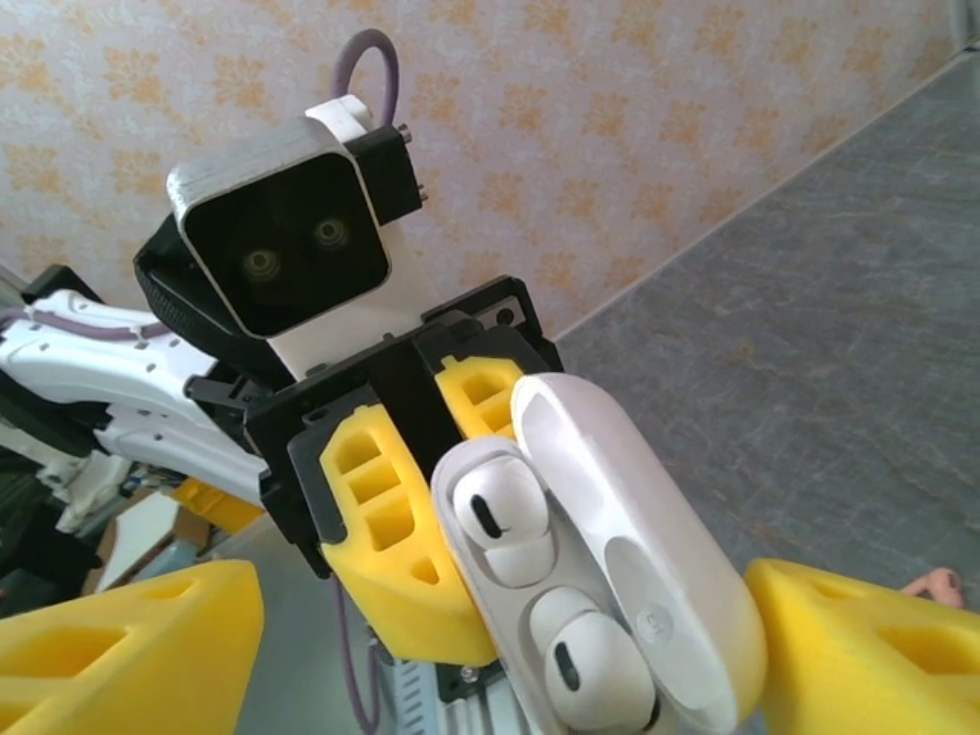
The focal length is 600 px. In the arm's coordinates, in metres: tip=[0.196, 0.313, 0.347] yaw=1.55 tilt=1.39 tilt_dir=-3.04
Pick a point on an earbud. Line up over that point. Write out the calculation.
Earbud: at (498, 498)
Going straight down, the gripper lands at: (524, 609)
Offset right in the picture: about 0.005 m (measured parallel to the ground, though from here the point appears left of the landing spot)
Offset up in the picture: about 0.012 m
Picture right, in the arm's axes = (cos(yaw), sin(yaw)) = (cos(1.55), sin(1.55)) = (0.021, 1.000)
Picture up, in the arm's axes = (-sin(yaw), cos(yaw)) = (-1.000, 0.021)
Move = offset right * picture right + offset up * picture up = 0.005 * (0.021, 1.000) + 0.012 * (-1.000, 0.021) = (-0.012, 0.005) m
New position = tip + move = (0.196, 0.313) + (-0.012, 0.005) = (0.184, 0.318) m
Distance to move = sqrt((-0.012)^2 + 0.005^2) = 0.013 m
Lined up to begin with (within 0.02 m)? 0.013 < 0.02, so yes
